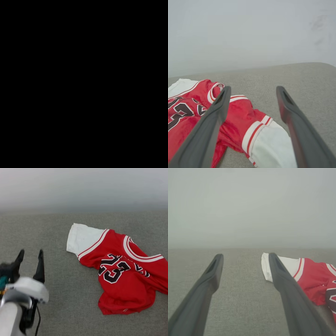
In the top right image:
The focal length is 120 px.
**In three-dimensional space, how far apart are the garment at 196,116 and the spot at pixel 221,83, in inches? Leave out the unit.**
6.5

**In this picture, how far from the camera is the spot at pixel 320,110, in inches? Leave out the unit.**
10.3

**Is the camera more than 20 inches away from the spot at pixel 173,110? Reply YES or NO.**
NO.

**Quick one: the garment at 196,116 nearer the lens than the spot at pixel 176,74? Reply YES or NO.**
YES.

**Guess how far the spot at pixel 291,57 is from the lens. In inches, please. Leave out the unit.**
24.4

**Give the 3D distance separating the spot at pixel 327,104 and the spot at pixel 173,110. In inches, please. Leave out the unit.**
13.6

